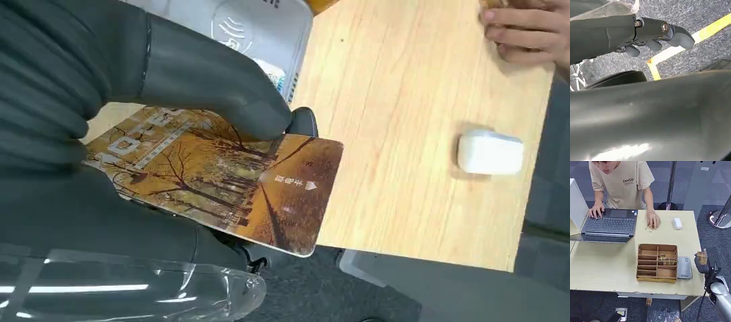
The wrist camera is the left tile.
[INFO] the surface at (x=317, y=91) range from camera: 8.8 inches
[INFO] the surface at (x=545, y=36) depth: 12.5 inches
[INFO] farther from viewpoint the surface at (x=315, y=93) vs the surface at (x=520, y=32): The surface at (x=520, y=32)
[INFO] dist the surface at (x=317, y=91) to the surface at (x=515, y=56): 11.4 inches
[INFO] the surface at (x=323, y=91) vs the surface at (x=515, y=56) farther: The surface at (x=515, y=56)
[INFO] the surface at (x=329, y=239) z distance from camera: 9.8 inches
